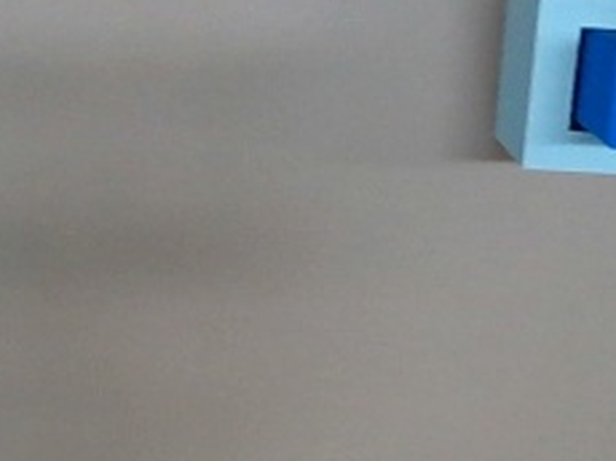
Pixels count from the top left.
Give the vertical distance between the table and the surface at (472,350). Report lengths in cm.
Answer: 0.0 cm
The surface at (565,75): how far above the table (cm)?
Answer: 7.5 cm
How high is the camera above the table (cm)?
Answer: 56.8 cm
